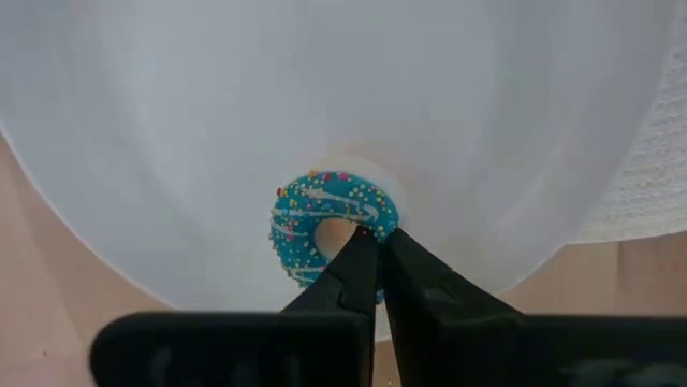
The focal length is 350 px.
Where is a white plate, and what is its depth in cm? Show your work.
Location: (177, 101)
Edges: (17, 154), (623, 154)
Apparent size = 623 - 17 = 606 px
Actual size: about 19.2 cm
Distance from the camera = focal length * actual size / apparent size = 350 * 19.2 / 606 = 11.1 cm
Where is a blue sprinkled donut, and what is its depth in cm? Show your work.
Location: (325, 195)
Edges: (274, 248), (376, 187)
Apparent size = sqrt((376 - 274)^2 + (248 - 187)^2) = 119 px
Actual size: about 3.8 cm
Distance from the camera = focal length * actual size / apparent size = 350 * 3.8 / 119 = 11.2 cm
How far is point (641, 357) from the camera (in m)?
0.034
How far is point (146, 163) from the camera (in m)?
0.123
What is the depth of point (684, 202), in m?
0.132
